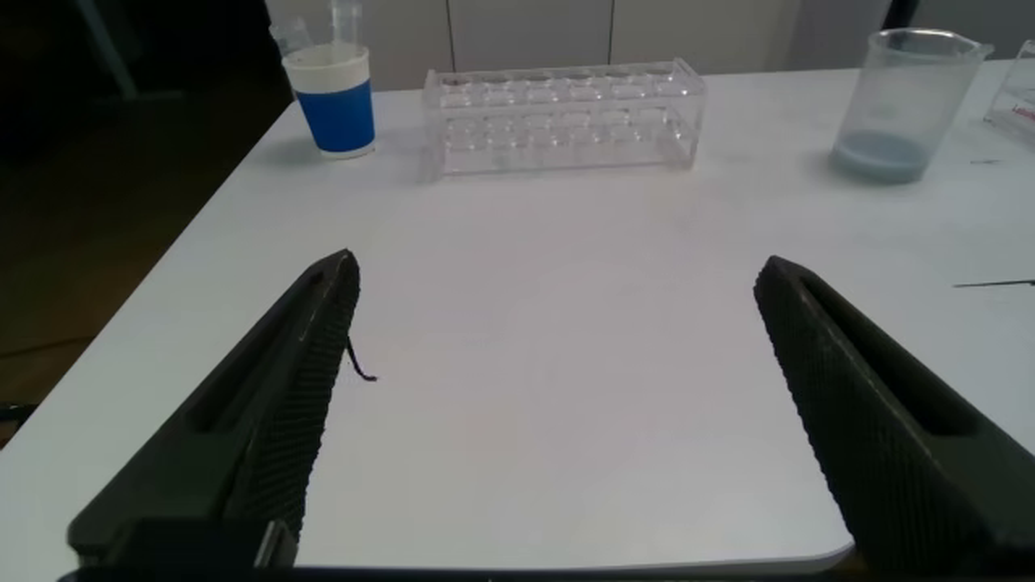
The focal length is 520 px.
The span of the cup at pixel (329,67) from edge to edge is 0.064 m.
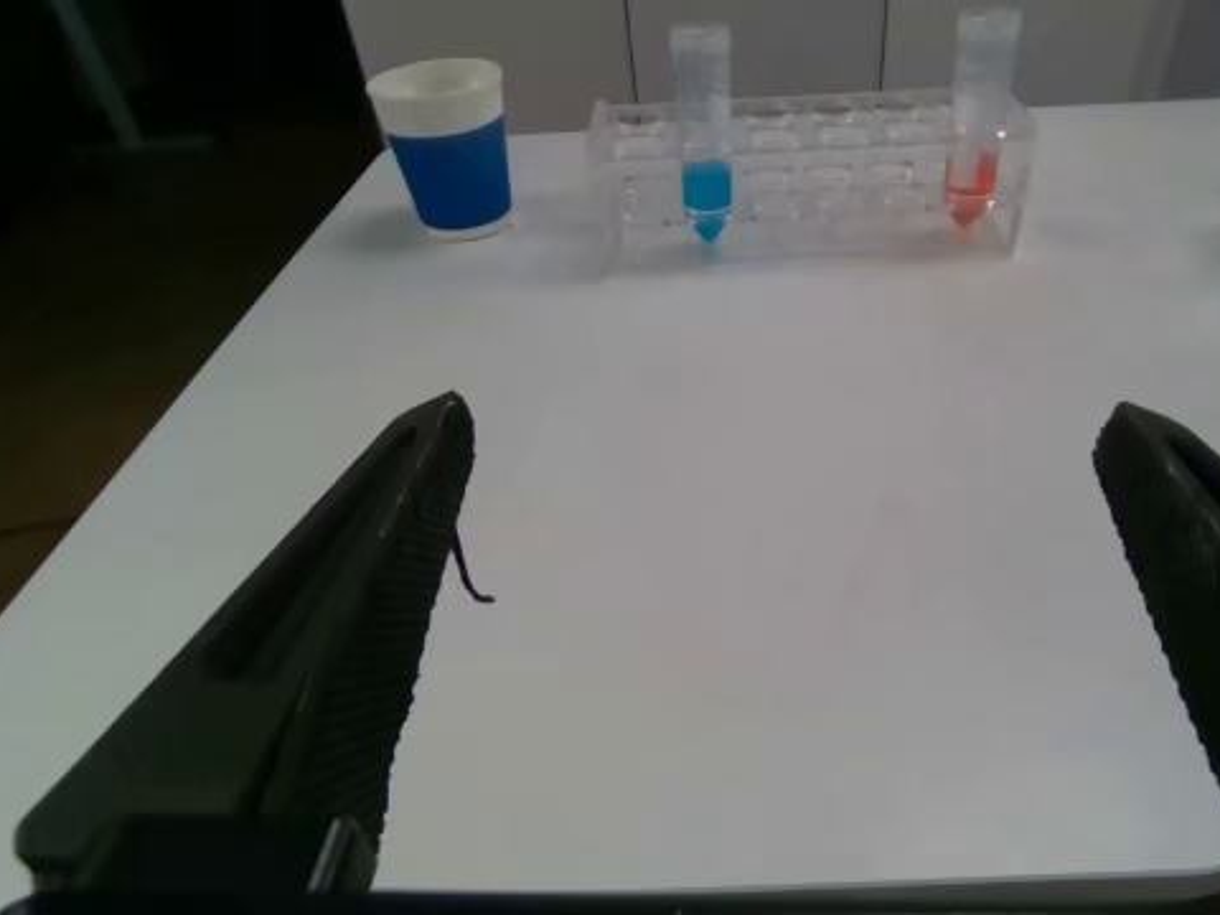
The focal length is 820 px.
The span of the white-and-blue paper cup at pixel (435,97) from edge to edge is 0.063 m.
